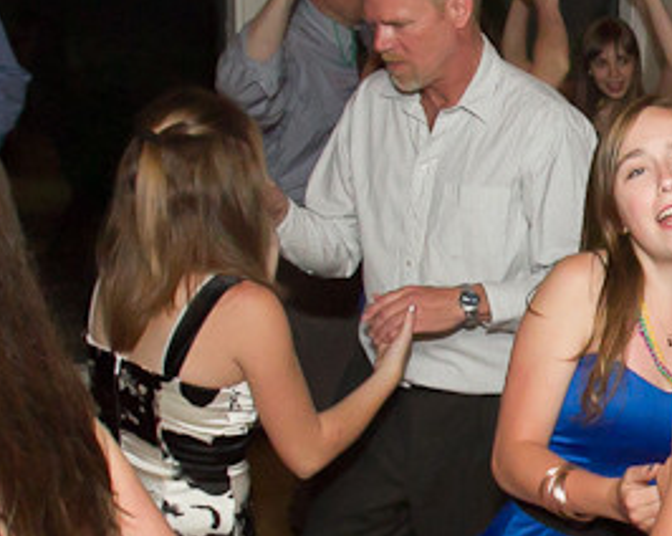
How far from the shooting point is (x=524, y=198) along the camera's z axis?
9.80ft

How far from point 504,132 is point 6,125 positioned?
193 cm

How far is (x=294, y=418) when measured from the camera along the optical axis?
2424mm

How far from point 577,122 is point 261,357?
3.28 ft

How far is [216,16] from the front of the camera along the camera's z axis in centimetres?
550

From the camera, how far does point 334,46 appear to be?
4545mm

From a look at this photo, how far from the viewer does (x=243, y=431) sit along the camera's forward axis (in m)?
2.46

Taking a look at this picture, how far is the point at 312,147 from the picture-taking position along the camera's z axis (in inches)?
178

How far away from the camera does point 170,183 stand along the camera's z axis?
2385mm

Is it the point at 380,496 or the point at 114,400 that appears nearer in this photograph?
the point at 114,400

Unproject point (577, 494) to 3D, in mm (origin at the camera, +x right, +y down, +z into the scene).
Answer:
(353, 330, 2078)

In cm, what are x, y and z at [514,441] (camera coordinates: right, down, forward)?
(27, 27, 219)

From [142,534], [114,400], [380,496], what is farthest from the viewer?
[380,496]

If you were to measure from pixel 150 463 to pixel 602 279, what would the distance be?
33.1 inches

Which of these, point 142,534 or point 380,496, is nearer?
point 142,534

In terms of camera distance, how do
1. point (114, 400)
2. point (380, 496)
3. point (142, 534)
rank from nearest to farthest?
point (142, 534) → point (114, 400) → point (380, 496)

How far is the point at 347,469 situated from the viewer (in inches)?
120

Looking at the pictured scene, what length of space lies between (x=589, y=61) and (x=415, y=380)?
7.69ft

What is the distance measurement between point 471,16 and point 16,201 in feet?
9.37

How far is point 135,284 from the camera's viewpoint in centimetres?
240

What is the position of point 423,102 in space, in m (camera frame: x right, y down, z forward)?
(0.19, -0.35, 3.10)

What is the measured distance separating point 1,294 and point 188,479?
3.38 ft
